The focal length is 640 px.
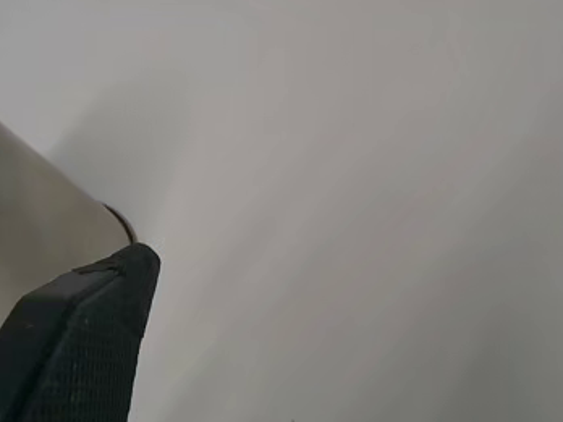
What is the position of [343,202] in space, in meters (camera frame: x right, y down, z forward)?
(0.020, -0.003, 0.207)

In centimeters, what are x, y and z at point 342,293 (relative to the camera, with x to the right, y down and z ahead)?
(1.9, 2.5, 19.2)

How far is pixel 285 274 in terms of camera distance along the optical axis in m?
0.20

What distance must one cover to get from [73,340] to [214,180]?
0.500 feet

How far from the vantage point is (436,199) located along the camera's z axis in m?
0.20

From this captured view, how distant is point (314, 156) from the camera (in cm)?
21.7

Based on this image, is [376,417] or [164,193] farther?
[164,193]

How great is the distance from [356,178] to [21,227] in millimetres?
102

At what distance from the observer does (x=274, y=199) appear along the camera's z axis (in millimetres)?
213

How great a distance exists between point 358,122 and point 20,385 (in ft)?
0.56

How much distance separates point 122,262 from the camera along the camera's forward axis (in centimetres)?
9.4

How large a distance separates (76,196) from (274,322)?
0.235ft

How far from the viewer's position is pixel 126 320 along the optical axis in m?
0.09

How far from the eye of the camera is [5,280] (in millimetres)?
179

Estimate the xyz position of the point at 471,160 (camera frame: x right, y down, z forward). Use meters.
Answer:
(0.061, -0.016, 0.202)

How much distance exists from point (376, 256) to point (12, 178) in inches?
4.12

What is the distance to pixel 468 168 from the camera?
20.1cm

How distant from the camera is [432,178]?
0.665ft

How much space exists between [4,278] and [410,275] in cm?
11.5
